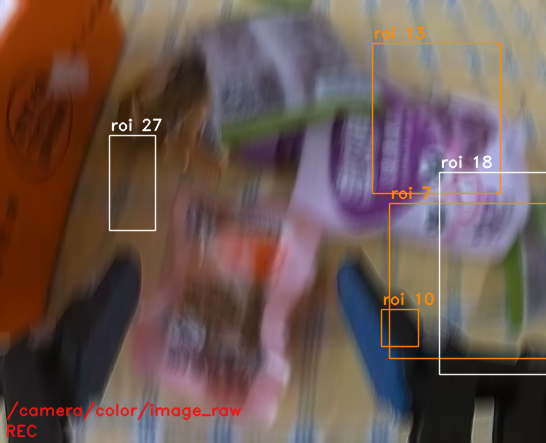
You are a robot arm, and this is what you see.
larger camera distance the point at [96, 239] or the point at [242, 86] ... the point at [96, 239]
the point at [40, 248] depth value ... 13 centimeters
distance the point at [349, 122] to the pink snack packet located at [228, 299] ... 8 centimeters
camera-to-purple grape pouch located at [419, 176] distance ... 14 centimeters
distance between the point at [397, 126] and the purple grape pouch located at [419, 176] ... 2 centimeters
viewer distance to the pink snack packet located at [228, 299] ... 14 centimeters
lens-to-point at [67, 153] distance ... 15 centimeters
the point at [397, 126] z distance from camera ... 14 centimeters
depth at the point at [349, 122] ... 14 centimeters
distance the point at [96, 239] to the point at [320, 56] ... 12 centimeters
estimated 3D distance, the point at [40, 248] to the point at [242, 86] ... 10 centimeters
